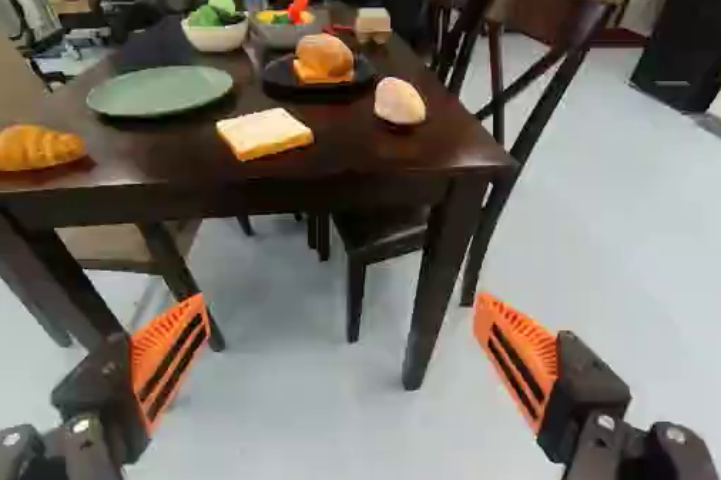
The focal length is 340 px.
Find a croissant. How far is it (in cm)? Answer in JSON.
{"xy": [30, 150], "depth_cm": 43.5}
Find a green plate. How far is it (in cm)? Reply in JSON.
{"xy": [160, 93], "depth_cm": 65.1}
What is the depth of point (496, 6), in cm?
80.9
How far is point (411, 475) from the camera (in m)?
0.780
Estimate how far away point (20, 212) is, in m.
0.442
